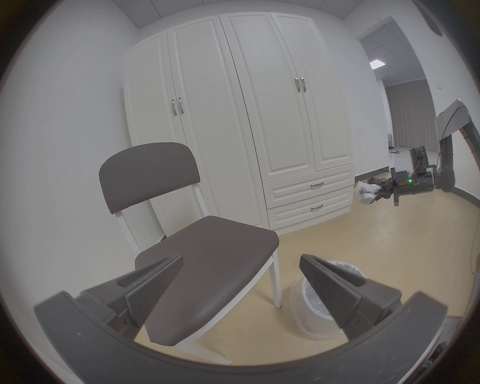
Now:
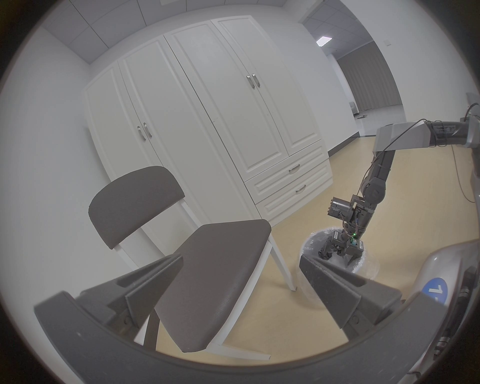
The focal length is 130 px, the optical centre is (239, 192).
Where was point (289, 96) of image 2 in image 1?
[332, 109]
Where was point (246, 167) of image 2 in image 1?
[269, 170]
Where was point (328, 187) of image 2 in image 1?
[344, 213]
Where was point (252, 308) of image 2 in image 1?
[231, 310]
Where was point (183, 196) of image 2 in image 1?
[198, 180]
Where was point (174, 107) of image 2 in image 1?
[213, 90]
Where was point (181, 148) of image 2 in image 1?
[210, 132]
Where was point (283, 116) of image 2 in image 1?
[320, 128]
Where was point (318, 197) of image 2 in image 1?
[331, 221]
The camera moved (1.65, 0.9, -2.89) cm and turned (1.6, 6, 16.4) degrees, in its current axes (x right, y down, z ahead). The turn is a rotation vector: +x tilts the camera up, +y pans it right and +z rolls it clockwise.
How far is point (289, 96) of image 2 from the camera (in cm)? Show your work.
In image 1: (332, 109)
Lens distortion: too large to triangulate
Estimated depth ~ 80.4 cm
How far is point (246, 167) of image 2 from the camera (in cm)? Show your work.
In image 1: (269, 170)
Lens distortion: small
With the camera's turn undone = (269, 170) rotated by (-1.6, -6, -16.4) degrees = (248, 168)
Shift in x = 248 - 246 = 2 px, too small to triangulate
Estimated depth ~ 85.5 cm
